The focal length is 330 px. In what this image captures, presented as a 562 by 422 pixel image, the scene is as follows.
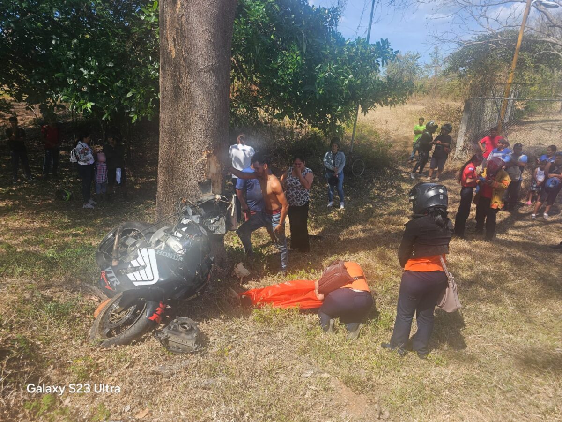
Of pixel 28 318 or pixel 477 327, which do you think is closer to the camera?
pixel 28 318

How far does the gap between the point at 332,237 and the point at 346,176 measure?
4.44 m

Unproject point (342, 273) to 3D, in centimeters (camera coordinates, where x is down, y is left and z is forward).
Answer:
(71, -71, 375)

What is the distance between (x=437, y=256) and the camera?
317 centimetres

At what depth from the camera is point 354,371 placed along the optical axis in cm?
316

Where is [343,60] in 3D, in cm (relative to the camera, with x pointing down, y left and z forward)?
(-317, -132, 686)

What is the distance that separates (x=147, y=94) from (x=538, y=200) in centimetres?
901

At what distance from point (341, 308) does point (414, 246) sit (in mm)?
1074

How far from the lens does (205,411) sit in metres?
2.58

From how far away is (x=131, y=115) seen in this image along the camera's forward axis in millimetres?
6504

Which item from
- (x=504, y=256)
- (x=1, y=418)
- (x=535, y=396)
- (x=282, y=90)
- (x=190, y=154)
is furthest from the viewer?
(x=282, y=90)

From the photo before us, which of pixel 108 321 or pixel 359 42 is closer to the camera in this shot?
pixel 108 321

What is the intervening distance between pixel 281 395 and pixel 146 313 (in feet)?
4.89

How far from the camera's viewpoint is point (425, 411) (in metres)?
2.79

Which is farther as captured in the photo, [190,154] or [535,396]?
[190,154]

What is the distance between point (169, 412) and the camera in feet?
8.39

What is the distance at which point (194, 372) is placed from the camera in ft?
9.59

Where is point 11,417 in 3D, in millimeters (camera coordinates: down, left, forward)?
(1493, 1959, 2365)

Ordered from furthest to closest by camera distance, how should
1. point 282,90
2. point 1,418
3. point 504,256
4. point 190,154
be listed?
point 282,90, point 504,256, point 190,154, point 1,418

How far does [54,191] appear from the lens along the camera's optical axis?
8.42 meters

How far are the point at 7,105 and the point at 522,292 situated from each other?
37.9 ft

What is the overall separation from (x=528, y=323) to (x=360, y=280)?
224 cm

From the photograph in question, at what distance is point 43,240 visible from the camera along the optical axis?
538 cm
